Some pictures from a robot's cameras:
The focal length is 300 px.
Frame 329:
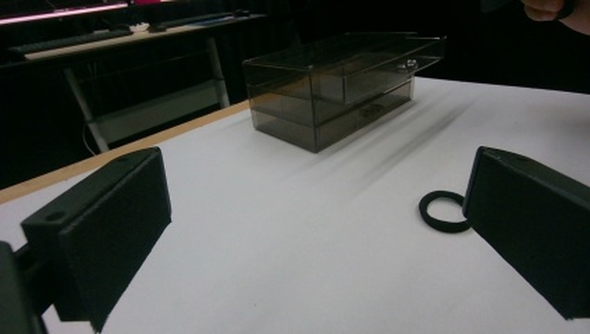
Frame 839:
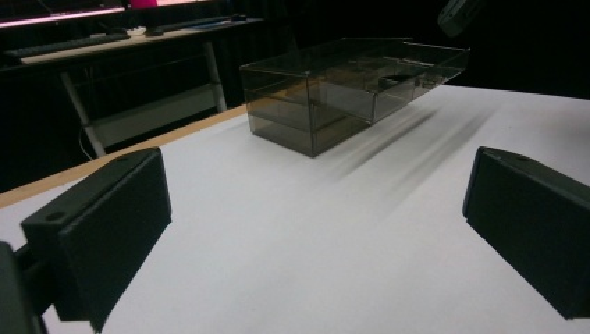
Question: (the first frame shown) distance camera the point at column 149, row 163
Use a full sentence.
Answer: The distance between the lens and the point at column 149, row 163 is 0.081 metres.

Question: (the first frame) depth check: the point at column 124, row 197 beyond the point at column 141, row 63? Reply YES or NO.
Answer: NO

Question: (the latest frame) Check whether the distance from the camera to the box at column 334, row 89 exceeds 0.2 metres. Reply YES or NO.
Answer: YES

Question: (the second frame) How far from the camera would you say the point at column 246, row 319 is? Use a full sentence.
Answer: The image puts the point at column 246, row 319 at a depth of 0.199 metres.

